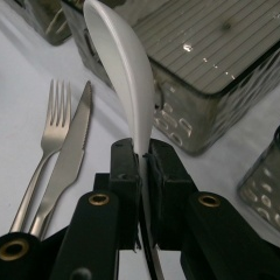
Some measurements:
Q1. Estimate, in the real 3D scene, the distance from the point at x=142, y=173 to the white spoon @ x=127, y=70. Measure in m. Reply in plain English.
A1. Looks like 0.038m.

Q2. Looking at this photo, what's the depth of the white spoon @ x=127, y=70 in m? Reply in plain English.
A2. It's about 0.095m away.

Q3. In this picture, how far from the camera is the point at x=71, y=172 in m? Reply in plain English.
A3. Roughly 0.198m.

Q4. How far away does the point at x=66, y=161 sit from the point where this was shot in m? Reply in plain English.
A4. That's 0.202m.

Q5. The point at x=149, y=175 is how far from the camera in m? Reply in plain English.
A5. Estimated at 0.089m.

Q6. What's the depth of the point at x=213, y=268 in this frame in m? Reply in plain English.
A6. Maybe 0.053m.

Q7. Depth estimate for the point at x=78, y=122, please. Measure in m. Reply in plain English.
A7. The depth is 0.218m.

